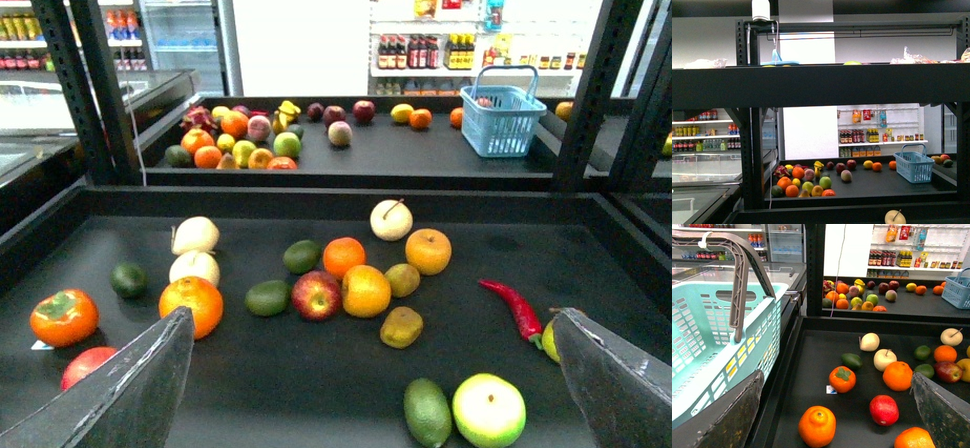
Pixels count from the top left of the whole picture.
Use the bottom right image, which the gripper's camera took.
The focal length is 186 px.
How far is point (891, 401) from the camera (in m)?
0.509
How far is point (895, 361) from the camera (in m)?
0.680
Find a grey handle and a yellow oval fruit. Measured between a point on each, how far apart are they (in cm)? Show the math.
Grey handle: at (740, 293), depth ~ 22.9 cm
Yellow oval fruit: at (965, 370), depth ~ 65.1 cm
Difference across the image ~ 63.5 cm
Depth difference = 65.1 - 22.9 = 42.2 cm
Distance = sqrt(difference across the image**2 + depth difference**2) = sqrt(63.5**2 + 42.2**2) = 76.2 cm
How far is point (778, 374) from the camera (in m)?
0.581
